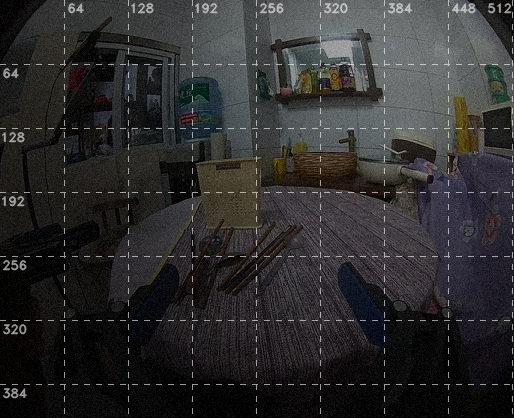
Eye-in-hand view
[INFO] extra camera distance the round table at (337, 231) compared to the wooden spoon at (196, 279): 6.1 inches
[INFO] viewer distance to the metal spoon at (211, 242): 13.5 inches
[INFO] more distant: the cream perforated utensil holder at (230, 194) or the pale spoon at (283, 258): the cream perforated utensil holder
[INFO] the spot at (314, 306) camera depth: 8.0 inches
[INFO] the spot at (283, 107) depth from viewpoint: 52.9 inches
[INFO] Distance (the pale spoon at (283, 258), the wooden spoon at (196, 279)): 5.6 inches
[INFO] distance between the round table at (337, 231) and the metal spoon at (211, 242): 10.1 inches
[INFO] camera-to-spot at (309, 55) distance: 43.5 inches
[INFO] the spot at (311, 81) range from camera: 43.5 inches
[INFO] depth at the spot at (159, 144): 44.6 inches
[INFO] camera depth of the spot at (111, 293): 8.4 inches
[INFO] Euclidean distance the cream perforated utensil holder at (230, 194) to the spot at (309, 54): 53.9 inches
